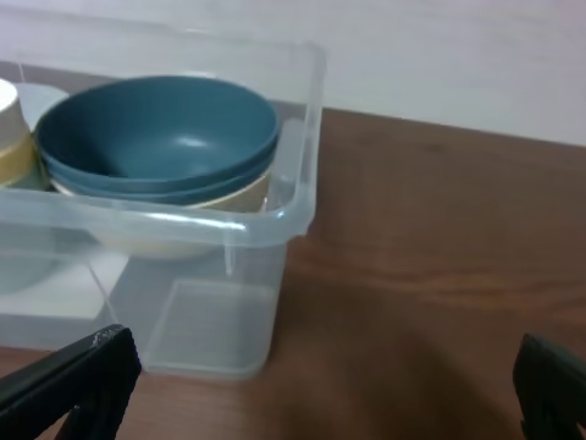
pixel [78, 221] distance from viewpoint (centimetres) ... 15
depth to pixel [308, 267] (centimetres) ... 32
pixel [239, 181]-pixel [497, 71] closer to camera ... pixel [239, 181]
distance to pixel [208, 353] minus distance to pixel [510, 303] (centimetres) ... -6
